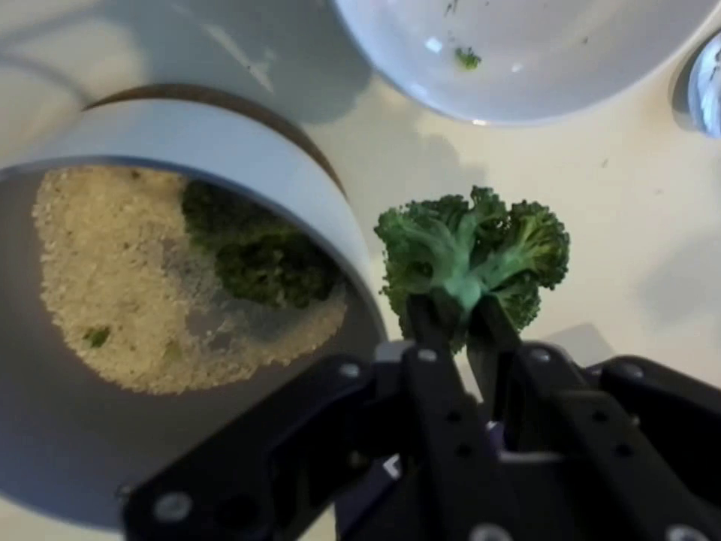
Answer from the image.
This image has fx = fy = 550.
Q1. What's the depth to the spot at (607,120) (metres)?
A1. approx. 0.314 metres

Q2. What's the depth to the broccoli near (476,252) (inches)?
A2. approx. 6.9 inches

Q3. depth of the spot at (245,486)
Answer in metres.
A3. approx. 0.087 metres

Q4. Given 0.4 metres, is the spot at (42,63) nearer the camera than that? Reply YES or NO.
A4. YES

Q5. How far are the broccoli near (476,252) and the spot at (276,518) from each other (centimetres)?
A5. approx. 10.9 centimetres

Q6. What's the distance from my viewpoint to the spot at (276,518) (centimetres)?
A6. approx. 8.9 centimetres

